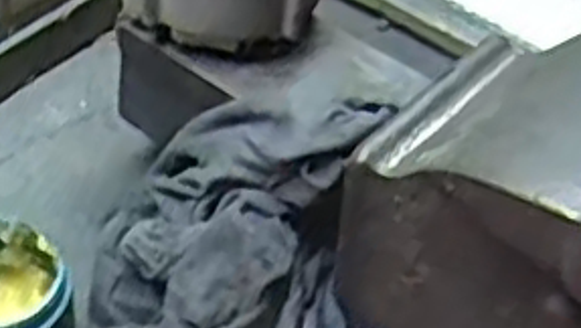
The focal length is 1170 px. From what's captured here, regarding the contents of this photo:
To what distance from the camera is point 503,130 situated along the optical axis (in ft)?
2.107

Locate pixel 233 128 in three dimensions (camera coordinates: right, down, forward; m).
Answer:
(-0.036, -0.022, 0.744)

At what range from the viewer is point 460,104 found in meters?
0.695

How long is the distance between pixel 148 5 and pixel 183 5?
23mm

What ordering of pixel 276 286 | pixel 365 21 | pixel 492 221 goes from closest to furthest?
pixel 492 221, pixel 276 286, pixel 365 21

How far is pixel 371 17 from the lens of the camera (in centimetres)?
105.8

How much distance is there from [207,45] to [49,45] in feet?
0.773

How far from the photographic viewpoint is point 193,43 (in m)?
0.760

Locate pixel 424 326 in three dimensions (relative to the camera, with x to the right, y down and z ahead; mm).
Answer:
(79, 98, 726)

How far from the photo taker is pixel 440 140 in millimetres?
662

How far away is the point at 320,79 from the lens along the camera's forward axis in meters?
0.766

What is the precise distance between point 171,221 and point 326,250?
0.333 feet

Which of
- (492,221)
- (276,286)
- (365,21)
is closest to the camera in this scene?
(492,221)

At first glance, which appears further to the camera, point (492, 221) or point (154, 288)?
point (154, 288)

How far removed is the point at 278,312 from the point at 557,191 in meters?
0.221

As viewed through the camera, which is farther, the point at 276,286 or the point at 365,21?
the point at 365,21

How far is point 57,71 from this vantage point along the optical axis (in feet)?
3.132

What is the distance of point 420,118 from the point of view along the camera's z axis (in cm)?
70.3

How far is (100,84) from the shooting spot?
95.2 centimetres

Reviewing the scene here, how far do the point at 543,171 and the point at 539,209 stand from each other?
28 mm

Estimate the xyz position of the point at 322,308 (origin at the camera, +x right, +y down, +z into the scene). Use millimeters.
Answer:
(20, 92, 762)

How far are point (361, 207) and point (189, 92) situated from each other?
0.149 m
